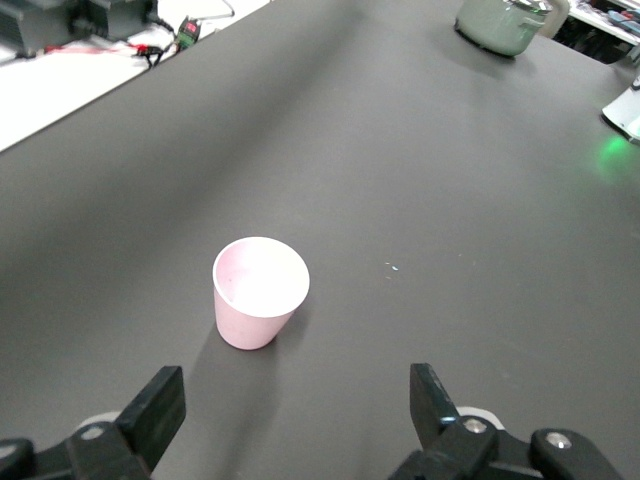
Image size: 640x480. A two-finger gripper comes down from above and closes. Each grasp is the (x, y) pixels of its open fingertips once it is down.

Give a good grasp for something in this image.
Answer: [[204, 278], [307, 308]]

